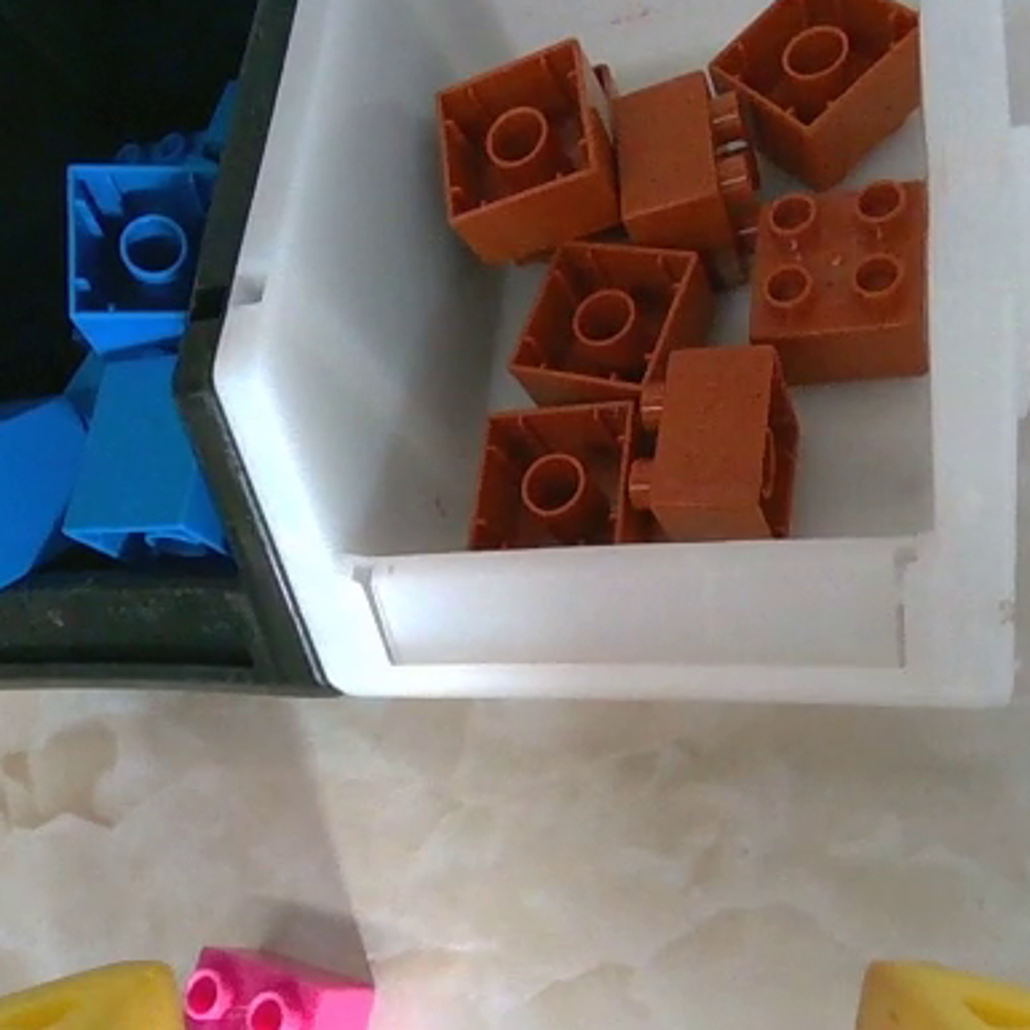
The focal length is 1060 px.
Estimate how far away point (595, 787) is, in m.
0.209
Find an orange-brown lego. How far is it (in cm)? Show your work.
Pixel: (838, 266)
Edge pixels: (838, 193), (838, 381)
Apparent span = 381 − 193 = 188 px
Real span ≈ 3.5 cm
Distance from the camera = focal length × real span / apparent span = 1060 × 3.5 / 188 = 19.7 cm
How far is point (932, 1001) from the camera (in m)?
0.080
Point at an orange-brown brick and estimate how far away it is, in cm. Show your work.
Pixel: (528, 153)
Edge pixels: (520, 61), (535, 256)
Apparent span = √((535 − 520)² + (256 − 61)²) = 196 px
Real span ≈ 3.8 cm
Distance from the camera = focal length × real span / apparent span = 1060 × 3.8 / 196 = 20.6 cm
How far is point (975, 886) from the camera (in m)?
0.177
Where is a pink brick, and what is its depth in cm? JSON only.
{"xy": [279, 1023], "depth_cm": 19.8}
